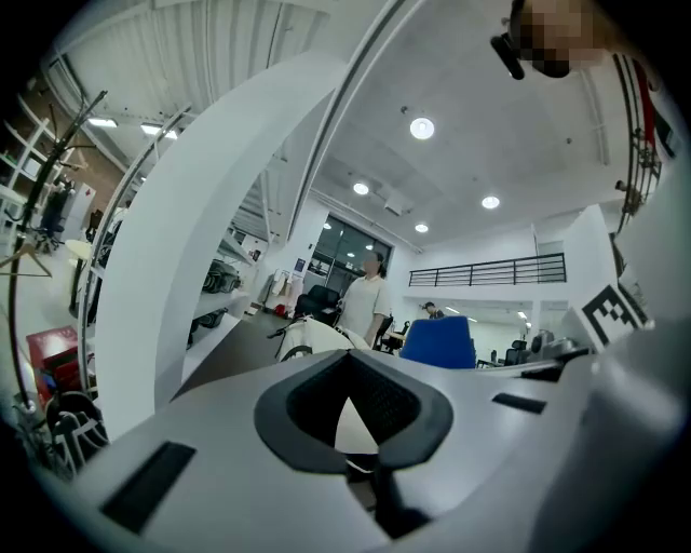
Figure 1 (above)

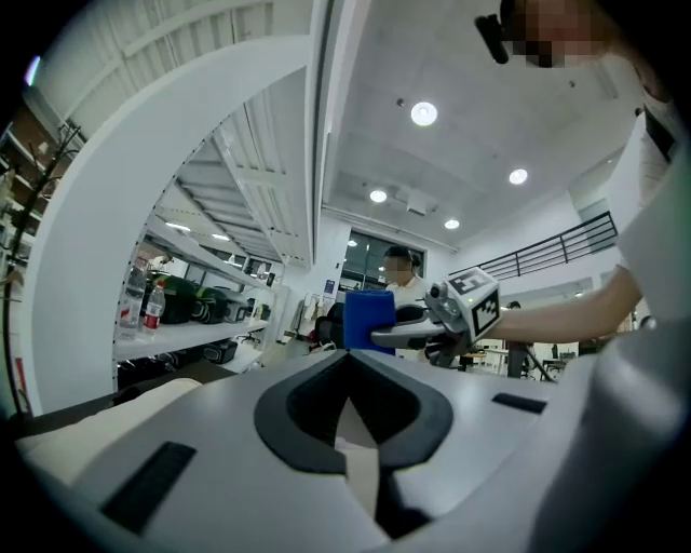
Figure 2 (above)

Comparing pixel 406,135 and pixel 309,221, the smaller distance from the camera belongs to pixel 309,221.
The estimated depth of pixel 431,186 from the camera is 4.86 m.
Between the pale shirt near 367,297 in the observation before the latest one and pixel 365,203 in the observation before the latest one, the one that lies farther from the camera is pixel 365,203 in the observation before the latest one.
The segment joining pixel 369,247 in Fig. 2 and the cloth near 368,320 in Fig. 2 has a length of 6.39 m.
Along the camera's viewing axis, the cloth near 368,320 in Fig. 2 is 0.21 m out.
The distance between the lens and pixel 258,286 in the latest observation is 1.46 m.
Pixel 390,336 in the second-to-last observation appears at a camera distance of 4.07 m.
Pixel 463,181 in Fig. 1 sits 4.19 m from the camera.
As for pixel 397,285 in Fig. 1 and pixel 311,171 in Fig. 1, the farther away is pixel 397,285 in Fig. 1.
